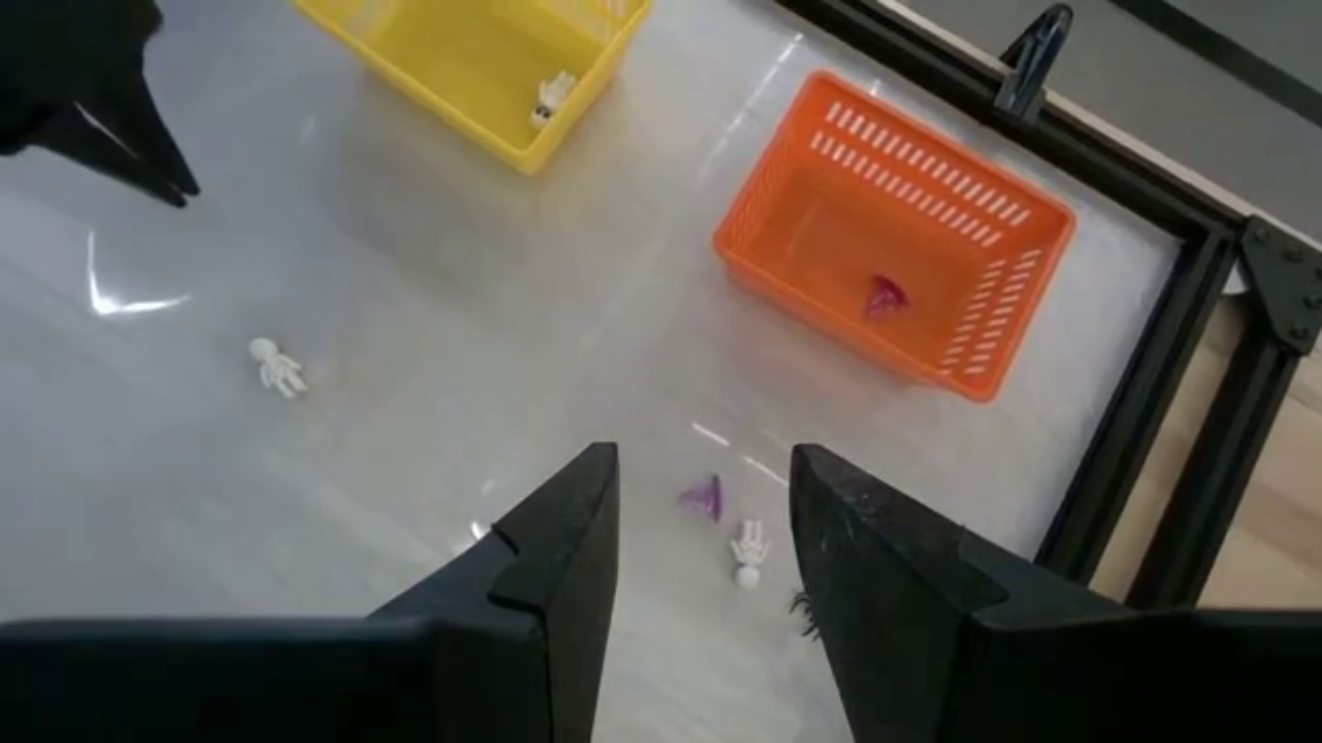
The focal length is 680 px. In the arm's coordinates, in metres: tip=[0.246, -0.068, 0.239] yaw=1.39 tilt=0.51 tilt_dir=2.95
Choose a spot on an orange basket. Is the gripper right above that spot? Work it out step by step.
Orange basket: at (901, 232)
Spot straight below the gripper: (674, 474)
Gap right in the picture ≈ 0.131 m
Gap up in the picture ≈ 0.137 m
Picture right, in the arm's axes = (cos(yaw), sin(yaw)) = (cos(1.39), sin(1.39)) = (0.180, 0.984)
Picture up, in the arm's axes = (-sin(yaw), cos(yaw)) = (-0.984, 0.180)
Move = gap right * picture right + gap up * picture up = 0.131 * (0.180, 0.984) + 0.137 * (-0.984, 0.180) = (-0.111, 0.154) m
New position = tip + move = (0.246, -0.068) + (-0.111, 0.154) = (0.135, 0.086) m
Distance to move = sqrt((-0.111)^2 + 0.154^2) = 0.190 m
Lined up (within 0.02 m)? 0.190 >= 0.02, so no
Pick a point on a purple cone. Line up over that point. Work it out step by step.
Purple cone: at (705, 496)
Spot straight below the gripper: (674, 474)
Gap right in the picture ≈ 0.016 m
Gap up in the picture ≈ -0.011 m
Picture right, in the arm's axes = (cos(yaw), sin(yaw)) = (cos(1.39), sin(1.39)) = (0.180, 0.984)
Picture up, in the arm's axes = (-sin(yaw), cos(yaw)) = (-0.984, 0.180)
Move = gap right * picture right + gap up * picture up = 0.016 * (0.180, 0.984) + (-0.011) * (-0.984, 0.180) = (0.014, 0.014) m
New position = tip + move = (0.246, -0.068) + (0.014, 0.014) = (0.260, -0.054) m
Distance to move = sqrt(0.014^2 + 0.014^2) = 0.01980 m
Already lined up (within 0.02 m)? 0.01980 < 0.02, so yes
